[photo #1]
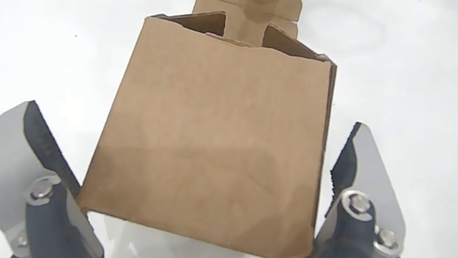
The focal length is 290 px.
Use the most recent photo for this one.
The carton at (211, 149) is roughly 7.9 centimetres across.
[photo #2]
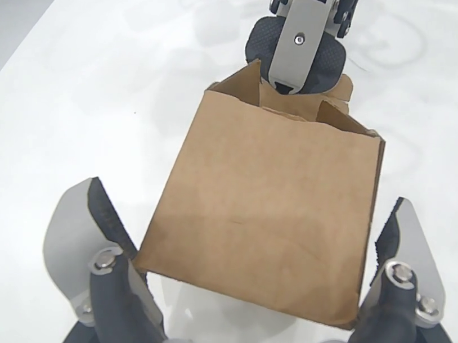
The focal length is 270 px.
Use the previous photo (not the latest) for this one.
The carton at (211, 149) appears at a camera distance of 10.1 centimetres.
